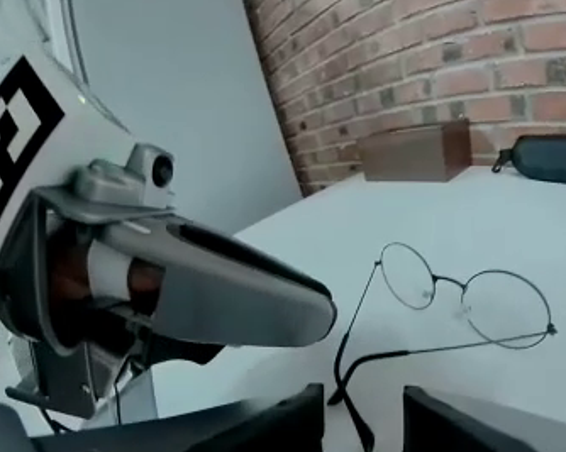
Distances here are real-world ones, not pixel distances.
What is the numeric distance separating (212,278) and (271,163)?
0.803m

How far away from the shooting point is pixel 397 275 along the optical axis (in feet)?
0.723

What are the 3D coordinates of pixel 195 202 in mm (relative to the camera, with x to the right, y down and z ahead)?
(-250, -69, 760)

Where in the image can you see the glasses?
(466, 292)

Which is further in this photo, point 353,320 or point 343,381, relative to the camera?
point 353,320

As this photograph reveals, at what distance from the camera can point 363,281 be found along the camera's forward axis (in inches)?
9.25

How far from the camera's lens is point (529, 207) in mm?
219

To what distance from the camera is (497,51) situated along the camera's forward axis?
0.304 meters

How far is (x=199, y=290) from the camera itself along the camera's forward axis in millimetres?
92

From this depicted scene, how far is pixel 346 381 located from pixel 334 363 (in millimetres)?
19

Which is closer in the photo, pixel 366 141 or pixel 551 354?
pixel 551 354

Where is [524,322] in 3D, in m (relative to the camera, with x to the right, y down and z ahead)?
(0.156, 0.061, 0.111)

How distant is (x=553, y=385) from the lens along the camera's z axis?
0.070m

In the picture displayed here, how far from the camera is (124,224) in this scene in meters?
0.101

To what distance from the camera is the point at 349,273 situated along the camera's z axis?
25.8 centimetres

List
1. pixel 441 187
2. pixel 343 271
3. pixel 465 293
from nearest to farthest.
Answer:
1. pixel 465 293
2. pixel 343 271
3. pixel 441 187

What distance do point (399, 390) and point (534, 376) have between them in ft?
0.270

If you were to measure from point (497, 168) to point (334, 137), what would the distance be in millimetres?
500
